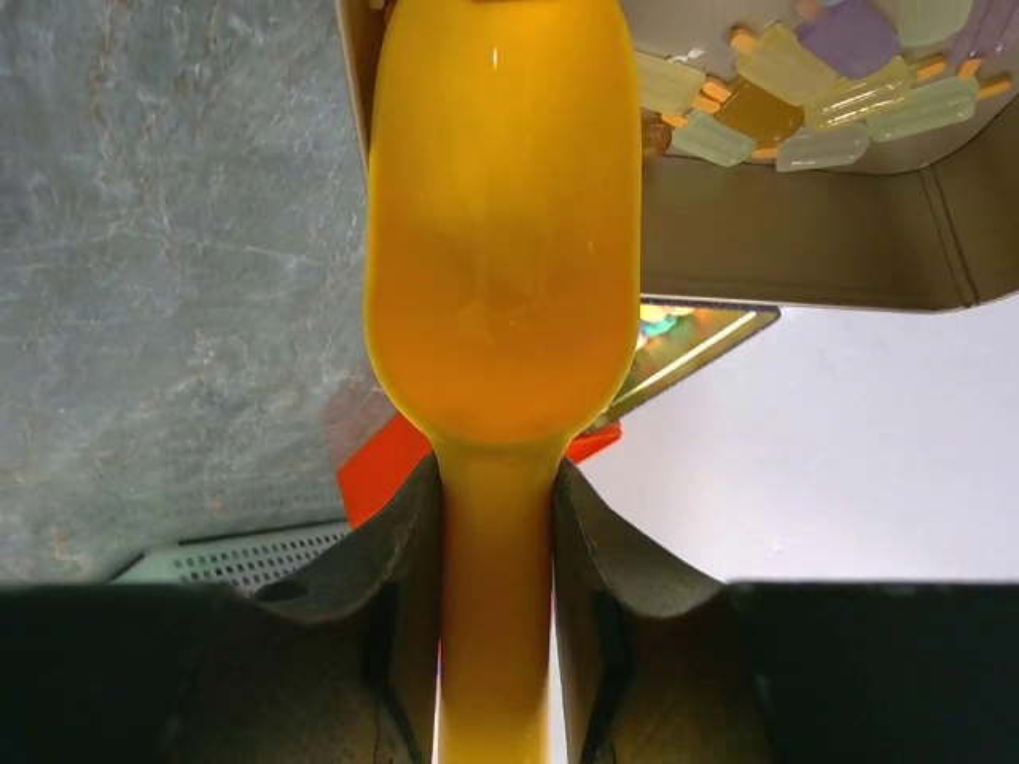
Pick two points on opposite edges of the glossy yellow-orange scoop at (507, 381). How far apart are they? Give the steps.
Real size ≈ 4.6 cm
Endpoints: (379, 379), (618, 383)
Size in the image = √((618 - 379)² + (383 - 379)²) = 239 px
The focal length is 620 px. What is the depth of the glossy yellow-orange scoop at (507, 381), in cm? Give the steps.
Distance = focal length × real size / size in the image = 620 × 4.6 / 239 = 11.9 cm
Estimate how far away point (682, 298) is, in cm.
19.3
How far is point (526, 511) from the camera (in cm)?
12.1
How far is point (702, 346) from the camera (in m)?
0.428
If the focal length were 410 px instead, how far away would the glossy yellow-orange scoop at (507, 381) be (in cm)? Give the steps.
Distance = focal length × real size / size in the image = 410 × 4.6 / 239 = 7.9 cm
